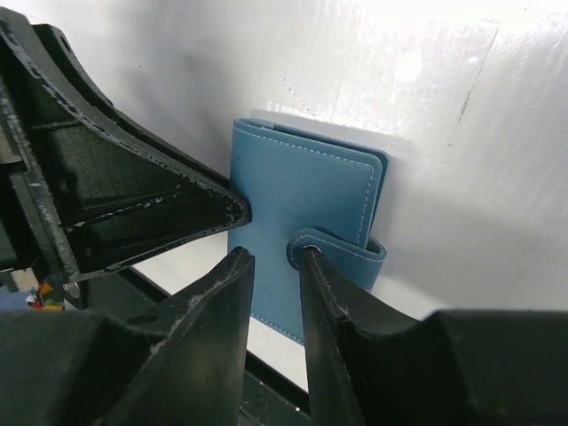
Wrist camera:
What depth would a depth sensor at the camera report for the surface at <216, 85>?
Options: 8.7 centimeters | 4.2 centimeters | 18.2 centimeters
18.2 centimeters
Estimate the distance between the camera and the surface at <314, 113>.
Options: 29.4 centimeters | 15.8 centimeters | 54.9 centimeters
15.8 centimeters
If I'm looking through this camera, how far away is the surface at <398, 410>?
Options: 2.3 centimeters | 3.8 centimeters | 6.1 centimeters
3.8 centimeters
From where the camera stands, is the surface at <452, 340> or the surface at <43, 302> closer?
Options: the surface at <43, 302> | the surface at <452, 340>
the surface at <452, 340>
